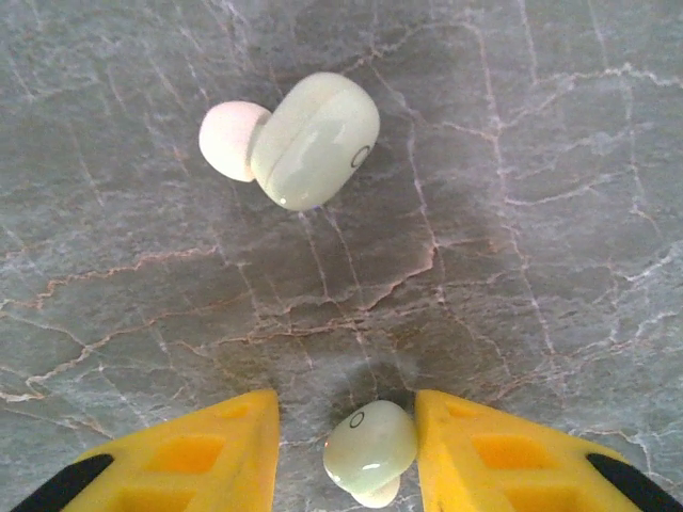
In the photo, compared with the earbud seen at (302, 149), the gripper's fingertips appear lower.
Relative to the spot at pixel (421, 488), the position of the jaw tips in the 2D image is higher.
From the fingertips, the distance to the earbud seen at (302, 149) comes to 2.4 in.
